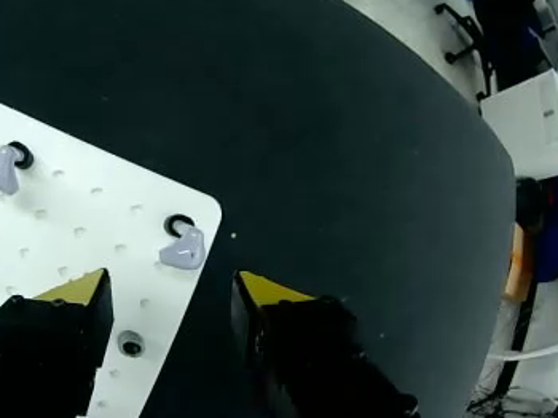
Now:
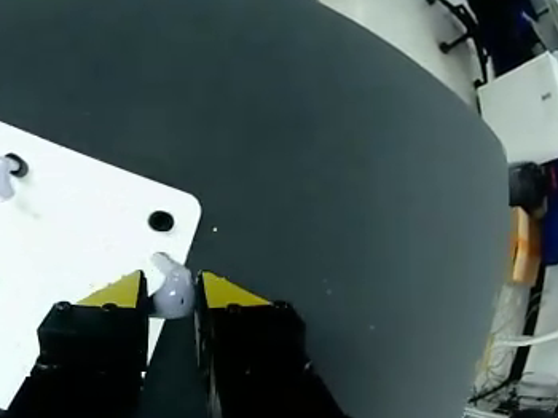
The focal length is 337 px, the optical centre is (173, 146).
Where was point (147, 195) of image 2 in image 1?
[164, 195]
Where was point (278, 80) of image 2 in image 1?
[302, 79]
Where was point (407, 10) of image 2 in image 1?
[415, 18]
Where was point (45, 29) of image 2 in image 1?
[58, 9]
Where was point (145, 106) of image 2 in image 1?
[165, 97]
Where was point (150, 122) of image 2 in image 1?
[169, 115]
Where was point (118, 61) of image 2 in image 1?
[137, 48]
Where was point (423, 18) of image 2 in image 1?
[430, 27]
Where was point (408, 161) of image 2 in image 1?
[425, 172]
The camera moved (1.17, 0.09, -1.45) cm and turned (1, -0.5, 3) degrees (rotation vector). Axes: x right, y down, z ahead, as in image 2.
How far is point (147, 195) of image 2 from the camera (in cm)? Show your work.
Match in image 1: (164, 195)
Lens distortion: small
With the camera's turn undone = (164, 195) rotated by (-1, 0.5, -3) degrees = (170, 201)
Parallax in x = 170 - 147 = 23 px
Pixels from centre = 170 - 173 = -3 px
Depth = (focal length * move right - pixels from centre * move ahead) / parallax = (337 * 1.17 - (-3) * (-1.45)) / 23 = (394.29 - 4.35) / 23 = 389.94 / 23 = 17.0 cm
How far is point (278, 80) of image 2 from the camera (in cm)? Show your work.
Match in image 1: (302, 79)
Lens distortion: too large to triangulate
Depth ≈ 21.6 cm
